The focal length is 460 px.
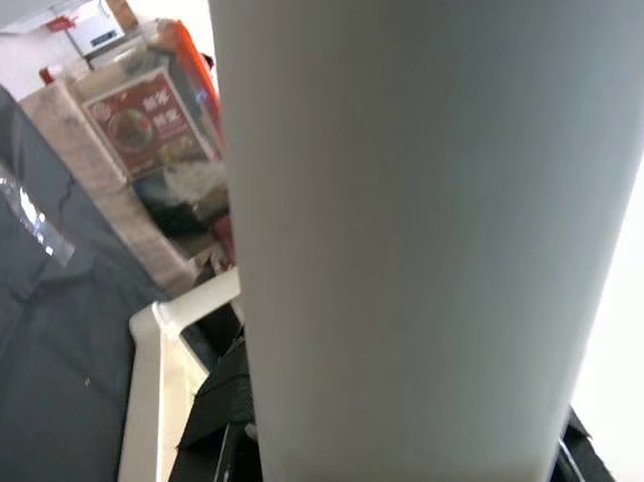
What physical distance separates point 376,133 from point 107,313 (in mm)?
512

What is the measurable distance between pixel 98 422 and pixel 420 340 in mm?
378

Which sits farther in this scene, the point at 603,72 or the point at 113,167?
the point at 113,167

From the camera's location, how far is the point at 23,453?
0.856ft

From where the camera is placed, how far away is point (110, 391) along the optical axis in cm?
39.7

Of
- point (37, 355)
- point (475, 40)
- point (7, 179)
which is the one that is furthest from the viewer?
point (7, 179)

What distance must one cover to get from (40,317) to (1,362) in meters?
0.077

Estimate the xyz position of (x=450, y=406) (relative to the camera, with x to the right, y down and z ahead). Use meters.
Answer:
(0.014, 0.019, 0.051)

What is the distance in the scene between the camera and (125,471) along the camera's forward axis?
1.146 ft

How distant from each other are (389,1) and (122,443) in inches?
16.54

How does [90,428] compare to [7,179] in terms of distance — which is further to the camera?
[7,179]

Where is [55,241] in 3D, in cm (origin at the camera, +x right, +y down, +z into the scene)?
(-26.7, 0.1, 46.5)

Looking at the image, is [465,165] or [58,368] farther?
[58,368]

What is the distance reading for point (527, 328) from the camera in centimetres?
4.7

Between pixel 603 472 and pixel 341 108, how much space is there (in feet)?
0.200

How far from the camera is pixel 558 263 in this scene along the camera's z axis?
45 mm

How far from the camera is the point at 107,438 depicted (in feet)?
1.153

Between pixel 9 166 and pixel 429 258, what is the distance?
1.750 ft

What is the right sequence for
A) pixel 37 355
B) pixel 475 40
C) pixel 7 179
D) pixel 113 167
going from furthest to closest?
pixel 113 167 → pixel 7 179 → pixel 37 355 → pixel 475 40

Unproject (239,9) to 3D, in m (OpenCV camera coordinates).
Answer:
(-0.007, -0.021, 0.042)

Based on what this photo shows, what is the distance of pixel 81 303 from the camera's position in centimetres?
44.2

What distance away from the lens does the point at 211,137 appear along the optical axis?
43.54 inches

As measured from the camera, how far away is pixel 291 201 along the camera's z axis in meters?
0.046
